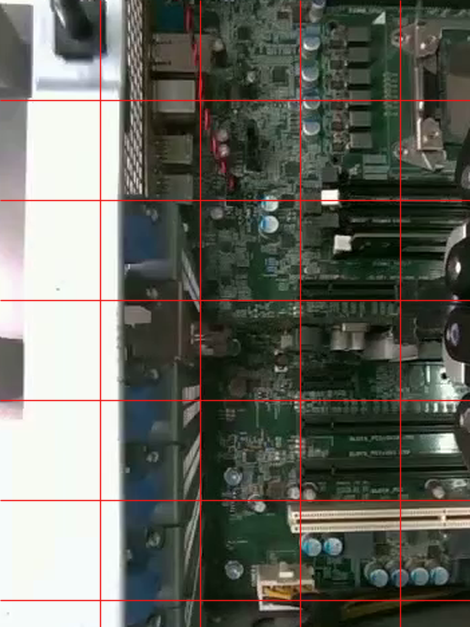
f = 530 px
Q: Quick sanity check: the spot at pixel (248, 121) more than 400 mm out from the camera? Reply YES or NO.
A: NO.
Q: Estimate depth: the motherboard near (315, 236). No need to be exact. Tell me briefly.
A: Somewhere near 244 mm.
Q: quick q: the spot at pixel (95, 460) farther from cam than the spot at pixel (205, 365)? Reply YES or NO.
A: NO.
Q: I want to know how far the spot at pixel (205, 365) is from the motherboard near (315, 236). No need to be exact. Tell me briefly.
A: About 78 mm.
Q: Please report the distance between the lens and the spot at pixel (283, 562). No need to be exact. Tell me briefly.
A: 230 mm.
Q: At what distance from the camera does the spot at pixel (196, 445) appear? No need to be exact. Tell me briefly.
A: I'd estimate 196 mm.
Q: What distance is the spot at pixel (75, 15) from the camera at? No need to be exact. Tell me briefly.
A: I'd estimate 99 mm.
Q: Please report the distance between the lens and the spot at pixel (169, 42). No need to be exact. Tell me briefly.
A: It's 228 mm away.
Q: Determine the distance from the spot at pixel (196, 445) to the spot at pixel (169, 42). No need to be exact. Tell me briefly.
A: 167 mm
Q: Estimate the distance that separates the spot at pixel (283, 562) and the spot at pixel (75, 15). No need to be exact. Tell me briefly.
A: I'd say 217 mm.
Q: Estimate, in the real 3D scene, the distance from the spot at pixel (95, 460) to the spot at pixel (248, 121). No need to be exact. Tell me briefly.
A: approx 203 mm
